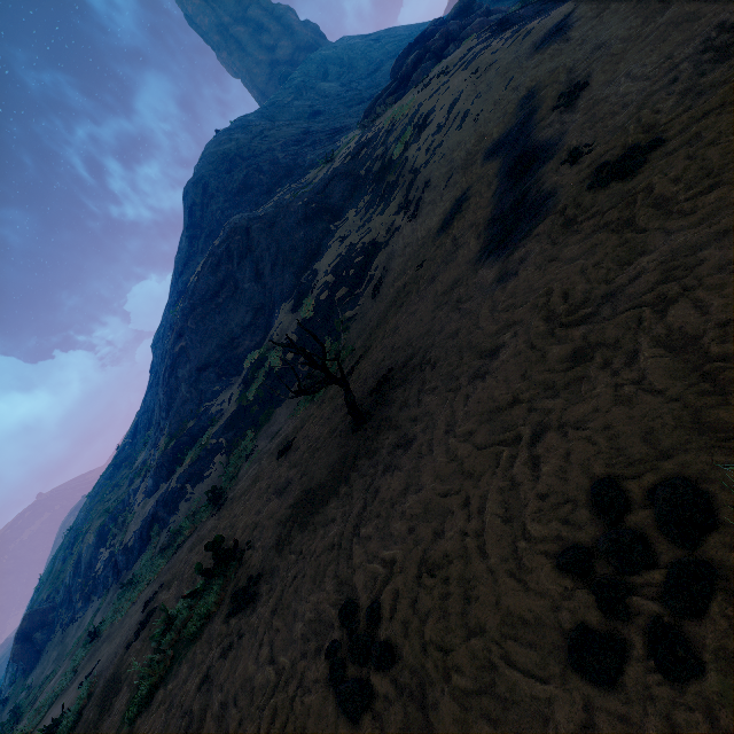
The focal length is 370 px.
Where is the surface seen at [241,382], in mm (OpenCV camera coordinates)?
(-6459, 796, 18875)

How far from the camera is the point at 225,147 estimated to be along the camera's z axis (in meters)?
39.3

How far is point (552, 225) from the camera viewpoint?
5.04 metres

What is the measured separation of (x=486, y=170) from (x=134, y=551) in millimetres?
23861

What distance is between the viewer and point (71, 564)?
2905 cm

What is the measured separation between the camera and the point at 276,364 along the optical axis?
53.6 feet

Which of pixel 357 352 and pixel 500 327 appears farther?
pixel 357 352

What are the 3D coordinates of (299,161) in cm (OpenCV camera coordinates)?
(-574, -1762, 3141)

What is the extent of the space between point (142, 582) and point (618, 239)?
18329mm

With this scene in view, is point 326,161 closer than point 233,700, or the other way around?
point 233,700

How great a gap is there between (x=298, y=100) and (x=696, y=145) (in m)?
61.3

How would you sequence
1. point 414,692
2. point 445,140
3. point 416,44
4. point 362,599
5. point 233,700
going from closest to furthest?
point 414,692 → point 362,599 → point 233,700 → point 445,140 → point 416,44

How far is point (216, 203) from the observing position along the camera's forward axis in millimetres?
35188

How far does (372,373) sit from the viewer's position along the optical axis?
7820 mm

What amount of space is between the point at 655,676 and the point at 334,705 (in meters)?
2.02

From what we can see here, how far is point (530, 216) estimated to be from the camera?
593 cm

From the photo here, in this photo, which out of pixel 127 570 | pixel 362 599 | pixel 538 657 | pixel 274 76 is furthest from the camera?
pixel 274 76

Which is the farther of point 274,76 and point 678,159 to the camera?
point 274,76

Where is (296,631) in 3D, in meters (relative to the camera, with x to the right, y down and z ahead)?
(-0.66, 2.45, 3.41)

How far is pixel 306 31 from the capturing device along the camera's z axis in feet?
237

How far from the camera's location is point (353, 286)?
1455 cm

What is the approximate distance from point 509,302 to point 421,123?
1389cm

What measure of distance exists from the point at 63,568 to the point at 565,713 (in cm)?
4316
